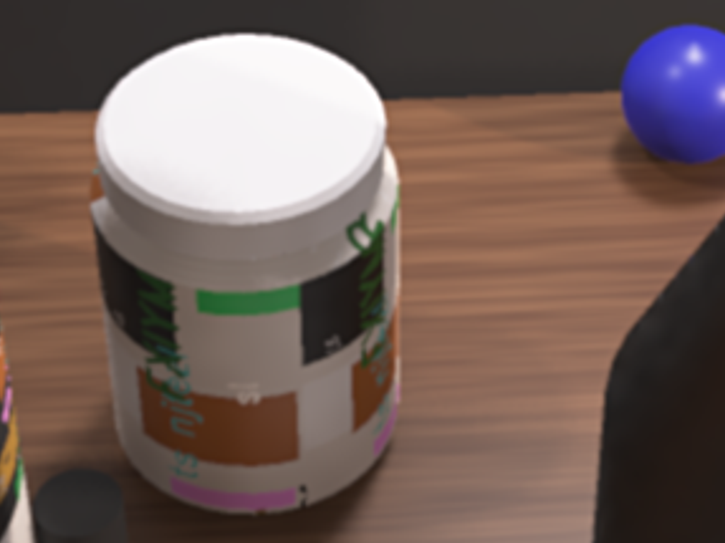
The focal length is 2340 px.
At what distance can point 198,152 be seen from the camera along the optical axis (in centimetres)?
53.3

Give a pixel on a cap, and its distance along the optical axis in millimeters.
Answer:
(82, 534), 555 millimeters

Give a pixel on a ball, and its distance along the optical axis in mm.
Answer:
(690, 94), 654 mm

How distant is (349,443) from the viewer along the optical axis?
0.578 meters

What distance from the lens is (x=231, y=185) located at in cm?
52.5

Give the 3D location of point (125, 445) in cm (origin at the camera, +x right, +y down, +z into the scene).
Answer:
(-6.0, 4.4, 59.5)

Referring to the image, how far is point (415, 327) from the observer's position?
63.6 cm

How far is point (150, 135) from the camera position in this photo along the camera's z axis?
53.7 centimetres

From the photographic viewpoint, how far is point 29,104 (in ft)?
3.347

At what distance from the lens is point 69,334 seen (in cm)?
63.5

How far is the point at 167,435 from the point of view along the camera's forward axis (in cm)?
57.1

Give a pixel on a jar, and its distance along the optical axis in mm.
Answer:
(248, 271), 529 mm
